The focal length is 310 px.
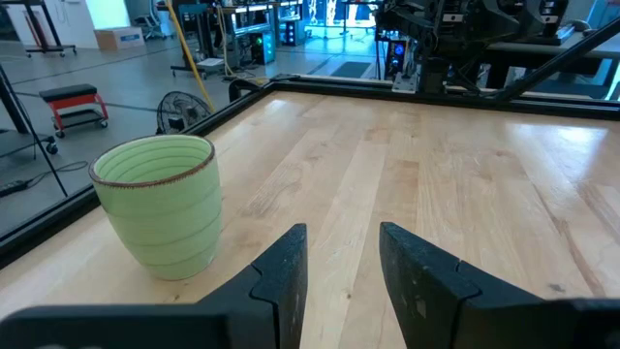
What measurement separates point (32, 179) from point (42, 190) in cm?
19.1

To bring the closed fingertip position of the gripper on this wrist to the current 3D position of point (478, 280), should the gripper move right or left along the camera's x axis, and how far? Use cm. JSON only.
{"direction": "right", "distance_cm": 2.4}

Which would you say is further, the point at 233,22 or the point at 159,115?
the point at 233,22

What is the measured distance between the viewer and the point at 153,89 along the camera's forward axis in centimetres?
383.1

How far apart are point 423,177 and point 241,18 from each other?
529.2 cm

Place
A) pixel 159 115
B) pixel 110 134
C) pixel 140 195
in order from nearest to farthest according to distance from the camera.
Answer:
pixel 140 195 → pixel 159 115 → pixel 110 134

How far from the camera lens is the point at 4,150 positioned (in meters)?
2.24

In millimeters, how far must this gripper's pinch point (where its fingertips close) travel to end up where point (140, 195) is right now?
157

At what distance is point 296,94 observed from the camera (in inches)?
29.36

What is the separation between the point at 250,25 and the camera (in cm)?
493.5

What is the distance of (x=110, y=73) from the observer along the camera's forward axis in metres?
4.51

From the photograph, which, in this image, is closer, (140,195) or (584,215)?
(140,195)

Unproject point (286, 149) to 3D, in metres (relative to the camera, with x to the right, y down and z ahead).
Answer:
(-0.041, -0.044, 0.487)

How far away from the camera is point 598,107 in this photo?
2.015 ft

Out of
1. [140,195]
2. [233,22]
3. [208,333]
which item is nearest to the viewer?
[208,333]

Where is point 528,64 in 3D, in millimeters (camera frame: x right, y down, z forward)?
(691, -363, 994)

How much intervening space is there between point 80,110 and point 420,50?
337.4cm

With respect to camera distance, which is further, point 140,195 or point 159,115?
point 159,115

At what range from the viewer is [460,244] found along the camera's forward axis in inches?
11.90

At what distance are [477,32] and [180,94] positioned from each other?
1603mm

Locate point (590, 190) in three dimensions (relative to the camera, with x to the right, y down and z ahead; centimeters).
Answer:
(34.3, 1.5, 38.3)

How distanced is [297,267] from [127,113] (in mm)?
3657

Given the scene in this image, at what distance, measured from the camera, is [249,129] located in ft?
1.84

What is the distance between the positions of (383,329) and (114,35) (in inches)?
262.86

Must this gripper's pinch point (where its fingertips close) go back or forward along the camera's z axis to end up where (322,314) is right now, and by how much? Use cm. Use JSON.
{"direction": "forward", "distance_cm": 12.8}

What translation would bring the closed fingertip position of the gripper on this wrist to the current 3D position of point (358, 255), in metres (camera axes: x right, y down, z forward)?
(0.033, 0.053, 0.182)

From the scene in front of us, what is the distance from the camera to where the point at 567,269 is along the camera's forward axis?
0.27m
